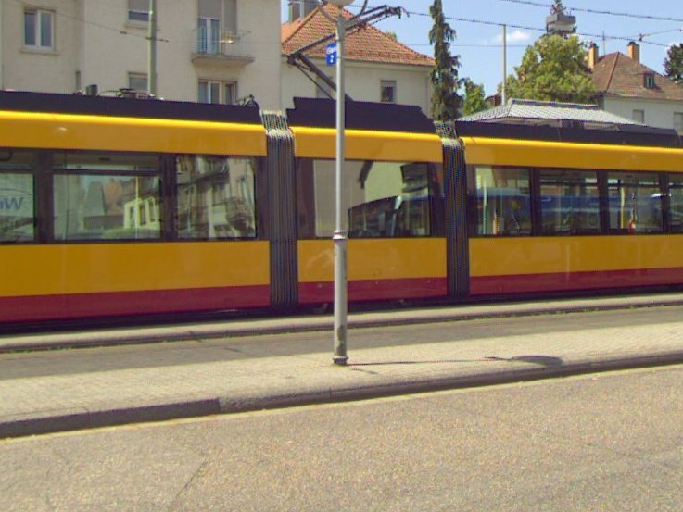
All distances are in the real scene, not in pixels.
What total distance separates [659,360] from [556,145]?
8492 mm

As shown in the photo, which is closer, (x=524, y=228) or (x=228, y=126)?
(x=228, y=126)

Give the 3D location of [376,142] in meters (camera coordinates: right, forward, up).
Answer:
(0.59, 15.20, 1.84)

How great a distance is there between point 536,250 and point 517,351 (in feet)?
27.6

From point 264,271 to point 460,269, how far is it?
12.6ft

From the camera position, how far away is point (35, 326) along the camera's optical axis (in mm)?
11699

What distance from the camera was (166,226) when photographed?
43.4 ft

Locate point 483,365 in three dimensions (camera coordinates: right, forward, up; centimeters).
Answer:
(130, 849, -96)

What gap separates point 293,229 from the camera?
14573 millimetres

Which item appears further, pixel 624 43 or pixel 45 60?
pixel 624 43

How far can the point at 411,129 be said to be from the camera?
15.6m

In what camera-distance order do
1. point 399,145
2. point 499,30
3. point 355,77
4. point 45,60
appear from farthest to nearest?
point 355,77
point 499,30
point 45,60
point 399,145

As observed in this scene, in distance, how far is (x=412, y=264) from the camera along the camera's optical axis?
15.6 meters

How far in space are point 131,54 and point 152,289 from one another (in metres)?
18.9

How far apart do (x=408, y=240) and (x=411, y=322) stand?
9.83ft

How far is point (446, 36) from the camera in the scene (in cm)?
4995

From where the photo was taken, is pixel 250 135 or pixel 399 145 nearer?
pixel 250 135

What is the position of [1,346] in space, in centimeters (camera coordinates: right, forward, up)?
(-388, 1043, -99)

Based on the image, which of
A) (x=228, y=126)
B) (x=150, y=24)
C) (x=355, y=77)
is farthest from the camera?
(x=355, y=77)

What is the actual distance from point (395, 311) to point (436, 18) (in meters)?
39.1

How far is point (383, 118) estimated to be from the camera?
15.4 m

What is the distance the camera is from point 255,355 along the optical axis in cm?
887

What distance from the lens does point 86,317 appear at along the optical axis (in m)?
14.1
